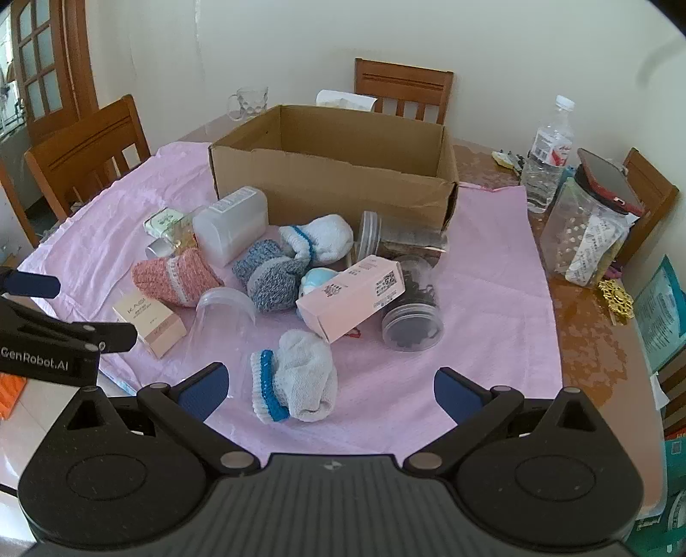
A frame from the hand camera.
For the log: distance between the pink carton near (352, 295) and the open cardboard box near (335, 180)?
approx. 14.9 cm
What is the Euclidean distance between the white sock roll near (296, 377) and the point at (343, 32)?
approx. 133.0 cm
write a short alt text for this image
a gripper in front of a dining table with household items and a cardboard box on a pink cloth.
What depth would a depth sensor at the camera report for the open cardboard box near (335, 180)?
approx. 32.4 cm
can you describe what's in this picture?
a robot gripper faces a table with a pink cloth, where rolled socks, small cartons and plastic containers are piled in front of an open cardboard box.
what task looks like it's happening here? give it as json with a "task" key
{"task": "sorting or packing the small items on the table, maybe into the box"}
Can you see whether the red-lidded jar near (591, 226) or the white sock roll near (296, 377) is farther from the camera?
the red-lidded jar
